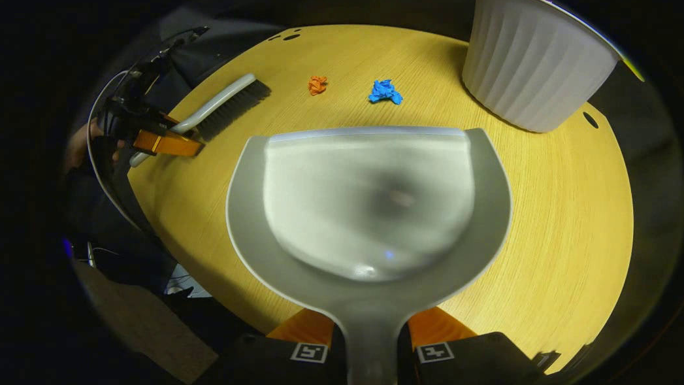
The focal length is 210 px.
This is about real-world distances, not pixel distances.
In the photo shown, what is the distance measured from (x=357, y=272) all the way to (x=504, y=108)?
285 millimetres

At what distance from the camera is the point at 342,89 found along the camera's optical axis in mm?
281

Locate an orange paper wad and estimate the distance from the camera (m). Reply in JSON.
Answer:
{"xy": [317, 84], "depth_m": 0.276}

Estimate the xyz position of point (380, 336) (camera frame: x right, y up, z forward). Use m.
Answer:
(0.016, -0.082, 0.080)

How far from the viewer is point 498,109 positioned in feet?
0.668

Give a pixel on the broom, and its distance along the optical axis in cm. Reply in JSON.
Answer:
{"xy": [226, 106], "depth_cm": 26.5}

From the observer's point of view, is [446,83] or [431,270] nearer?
[431,270]

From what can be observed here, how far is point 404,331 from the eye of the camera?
7.9cm

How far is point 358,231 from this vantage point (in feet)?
0.531

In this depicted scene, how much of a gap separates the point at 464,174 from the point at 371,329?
152mm

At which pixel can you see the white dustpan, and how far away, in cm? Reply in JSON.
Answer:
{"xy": [370, 202], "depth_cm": 16.8}

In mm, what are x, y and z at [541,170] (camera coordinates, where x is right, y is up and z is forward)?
(258, 38, 178)

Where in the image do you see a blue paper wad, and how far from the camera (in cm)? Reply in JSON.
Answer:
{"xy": [384, 91], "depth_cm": 24.3}

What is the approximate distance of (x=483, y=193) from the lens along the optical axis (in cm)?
13.8

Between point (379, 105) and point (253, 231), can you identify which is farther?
point (379, 105)

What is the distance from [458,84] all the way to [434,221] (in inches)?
10.65

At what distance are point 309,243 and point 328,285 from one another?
0.043 m

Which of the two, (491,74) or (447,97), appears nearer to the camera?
(491,74)

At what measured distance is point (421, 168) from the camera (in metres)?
0.166

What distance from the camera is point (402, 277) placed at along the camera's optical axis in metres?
0.137

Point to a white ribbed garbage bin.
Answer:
(530, 59)

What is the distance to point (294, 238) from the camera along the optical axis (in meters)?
0.166
